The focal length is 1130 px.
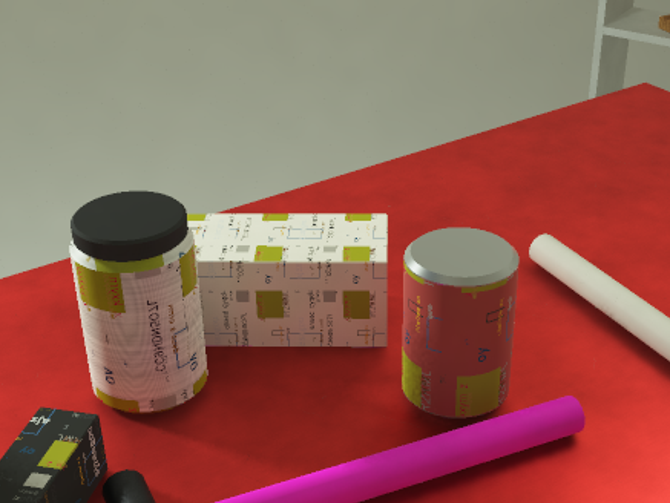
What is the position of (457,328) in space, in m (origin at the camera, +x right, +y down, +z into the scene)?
(0.078, 0.049, 0.714)

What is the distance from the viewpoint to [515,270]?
0.717m

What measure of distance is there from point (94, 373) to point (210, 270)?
10.9 centimetres

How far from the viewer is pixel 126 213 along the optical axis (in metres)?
0.732

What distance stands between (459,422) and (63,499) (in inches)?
10.26

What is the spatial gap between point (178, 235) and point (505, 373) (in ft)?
0.763

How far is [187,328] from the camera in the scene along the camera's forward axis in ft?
2.451

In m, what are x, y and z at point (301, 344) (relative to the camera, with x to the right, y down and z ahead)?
(-0.025, 0.068, 0.831)

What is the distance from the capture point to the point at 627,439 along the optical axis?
0.730m

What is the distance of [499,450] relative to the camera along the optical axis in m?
0.701

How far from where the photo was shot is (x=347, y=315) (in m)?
0.818

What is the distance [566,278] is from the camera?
886mm

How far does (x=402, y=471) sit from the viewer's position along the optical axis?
0.677 metres

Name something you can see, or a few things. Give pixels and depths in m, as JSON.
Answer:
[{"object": "can", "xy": [459, 321], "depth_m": 0.711}, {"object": "jar", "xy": [138, 301], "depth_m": 0.716}, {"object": "box", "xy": [292, 279], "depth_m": 0.805}]
